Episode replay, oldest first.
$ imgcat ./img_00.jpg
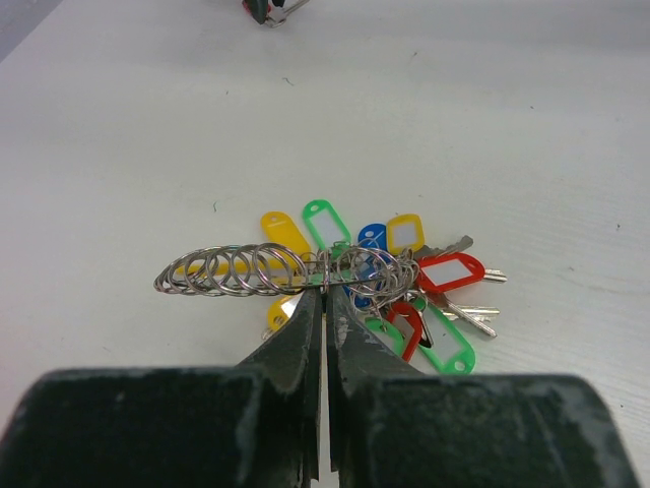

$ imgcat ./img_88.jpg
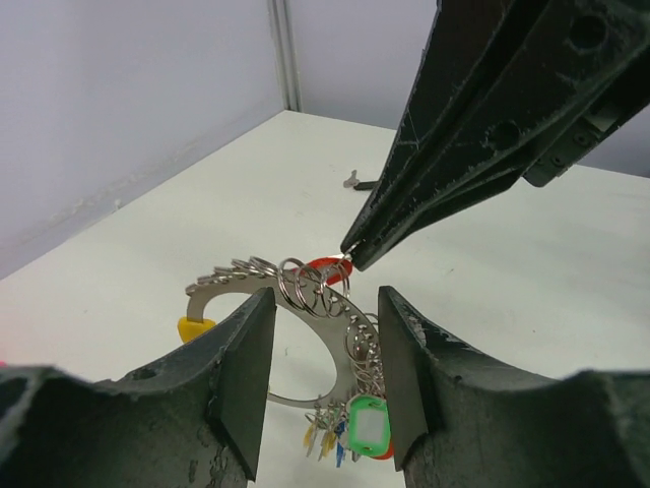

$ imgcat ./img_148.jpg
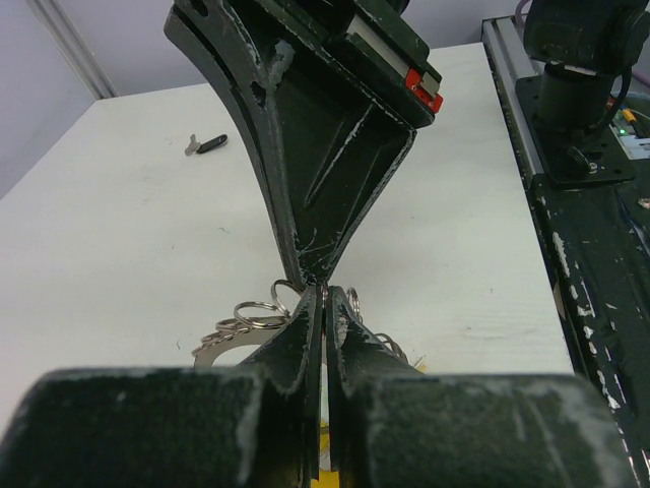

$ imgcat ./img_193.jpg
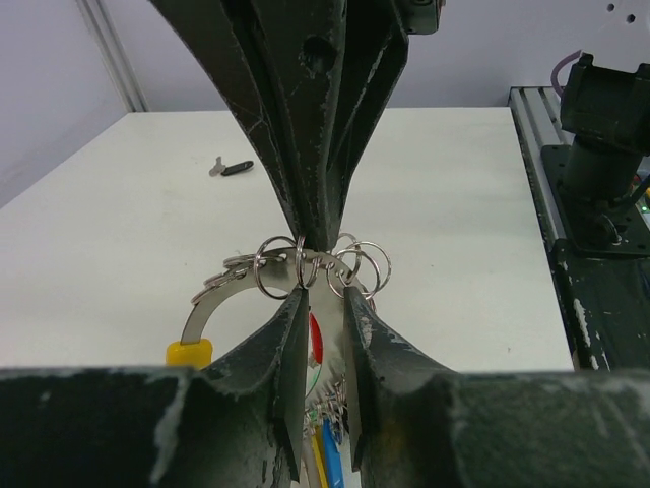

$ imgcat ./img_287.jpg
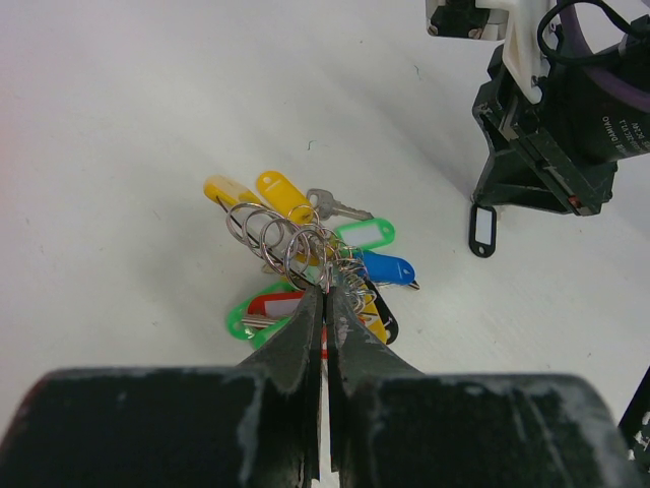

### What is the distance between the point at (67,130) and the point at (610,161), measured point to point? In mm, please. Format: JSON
{"value_mm": 327}

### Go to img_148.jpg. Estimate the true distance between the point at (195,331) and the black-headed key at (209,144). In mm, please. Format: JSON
{"value_mm": 293}

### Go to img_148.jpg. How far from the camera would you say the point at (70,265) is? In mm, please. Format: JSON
{"value_mm": 441}

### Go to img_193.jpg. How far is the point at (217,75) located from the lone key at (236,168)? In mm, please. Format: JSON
{"value_mm": 467}

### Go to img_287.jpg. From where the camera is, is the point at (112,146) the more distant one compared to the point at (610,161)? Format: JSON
{"value": true}

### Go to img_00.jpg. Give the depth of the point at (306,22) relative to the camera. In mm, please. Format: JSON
{"value_mm": 384}

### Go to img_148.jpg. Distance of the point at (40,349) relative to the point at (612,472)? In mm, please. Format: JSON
{"value_mm": 459}

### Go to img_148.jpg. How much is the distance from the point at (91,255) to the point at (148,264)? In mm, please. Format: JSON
{"value_mm": 85}

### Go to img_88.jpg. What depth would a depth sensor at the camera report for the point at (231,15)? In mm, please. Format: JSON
{"value_mm": 707}

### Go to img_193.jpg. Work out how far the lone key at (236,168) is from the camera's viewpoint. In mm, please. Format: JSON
{"value_mm": 550}

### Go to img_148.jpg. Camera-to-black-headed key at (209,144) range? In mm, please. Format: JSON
{"value_mm": 543}

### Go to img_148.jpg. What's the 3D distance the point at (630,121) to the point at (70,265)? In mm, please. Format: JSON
{"value_mm": 623}

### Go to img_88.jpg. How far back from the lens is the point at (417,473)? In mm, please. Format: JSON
{"value_mm": 83}

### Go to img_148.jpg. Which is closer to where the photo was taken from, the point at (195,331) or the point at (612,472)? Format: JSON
{"value": "point at (612,472)"}

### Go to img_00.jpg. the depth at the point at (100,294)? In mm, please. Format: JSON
{"value_mm": 282}

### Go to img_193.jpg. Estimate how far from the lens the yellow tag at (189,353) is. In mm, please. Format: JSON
{"value_mm": 147}

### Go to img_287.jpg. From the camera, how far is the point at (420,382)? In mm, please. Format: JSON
{"value_mm": 33}

